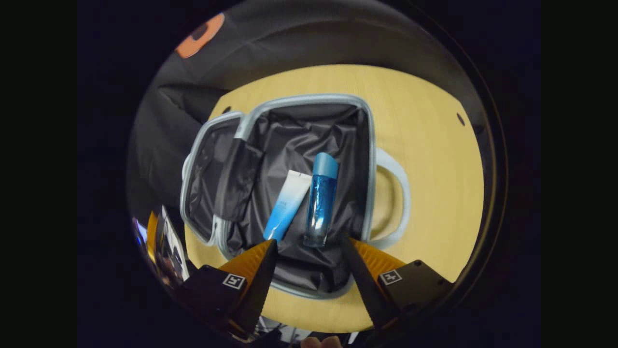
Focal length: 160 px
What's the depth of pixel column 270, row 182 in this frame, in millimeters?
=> 261 millimeters.
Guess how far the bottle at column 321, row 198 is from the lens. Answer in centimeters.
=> 21.1 centimeters.
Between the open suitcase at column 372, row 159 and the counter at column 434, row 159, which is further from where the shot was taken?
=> The counter.
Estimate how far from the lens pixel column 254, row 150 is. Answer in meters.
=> 0.257 meters.
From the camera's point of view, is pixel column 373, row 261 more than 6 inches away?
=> No.
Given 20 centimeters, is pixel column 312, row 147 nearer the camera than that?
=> No.
